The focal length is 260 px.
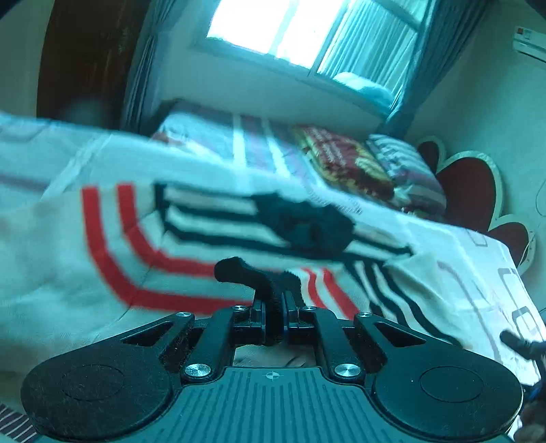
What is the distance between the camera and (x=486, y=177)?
49.25 inches

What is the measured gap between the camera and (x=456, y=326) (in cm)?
29.8

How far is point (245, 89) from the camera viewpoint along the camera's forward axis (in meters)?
1.509

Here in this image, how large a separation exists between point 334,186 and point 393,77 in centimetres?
223.1

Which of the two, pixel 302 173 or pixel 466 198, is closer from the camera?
pixel 302 173

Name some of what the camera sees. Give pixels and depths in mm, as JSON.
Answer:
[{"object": "white striped sweater", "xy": [113, 245], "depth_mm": 188}]

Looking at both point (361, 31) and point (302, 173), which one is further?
point (361, 31)

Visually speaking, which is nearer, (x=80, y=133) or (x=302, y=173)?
(x=80, y=133)

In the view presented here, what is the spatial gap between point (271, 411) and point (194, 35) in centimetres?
179.7

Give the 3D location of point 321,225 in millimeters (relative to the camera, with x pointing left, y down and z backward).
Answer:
(-65, -12, -333)

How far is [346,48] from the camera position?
238.4 cm

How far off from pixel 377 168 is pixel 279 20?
1.257 m

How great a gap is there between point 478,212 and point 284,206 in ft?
5.601

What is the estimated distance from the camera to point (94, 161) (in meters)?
0.254

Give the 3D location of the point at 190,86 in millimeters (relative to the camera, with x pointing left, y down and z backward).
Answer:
(536, -978, -1405)

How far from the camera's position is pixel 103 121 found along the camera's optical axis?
1.365m

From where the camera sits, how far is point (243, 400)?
0.169 feet

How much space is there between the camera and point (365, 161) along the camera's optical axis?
53.40 inches
